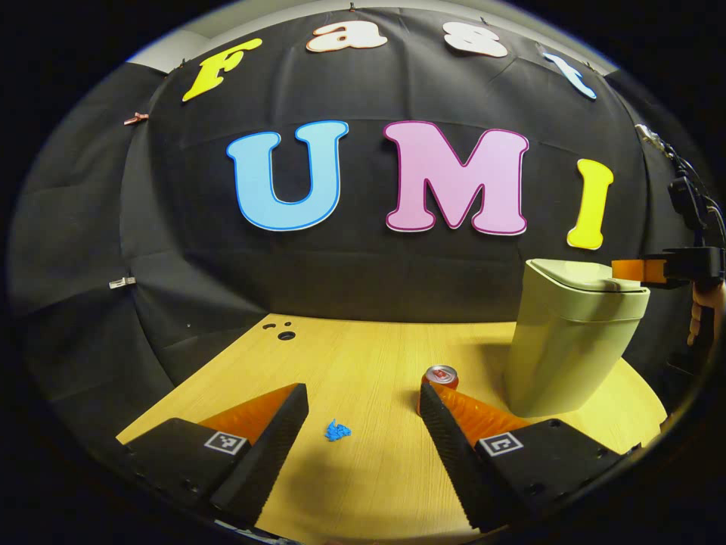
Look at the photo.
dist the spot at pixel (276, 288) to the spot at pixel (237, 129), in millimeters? I get 568 millimeters.
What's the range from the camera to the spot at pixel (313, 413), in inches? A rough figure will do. It's 15 inches away.
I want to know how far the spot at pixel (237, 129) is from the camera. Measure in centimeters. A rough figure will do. Maybe 52 centimeters.
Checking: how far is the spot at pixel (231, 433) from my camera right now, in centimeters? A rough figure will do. Looks like 8 centimeters.
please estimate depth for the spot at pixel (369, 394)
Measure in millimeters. I'd estimate 436 millimeters.
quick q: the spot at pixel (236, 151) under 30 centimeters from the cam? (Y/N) N
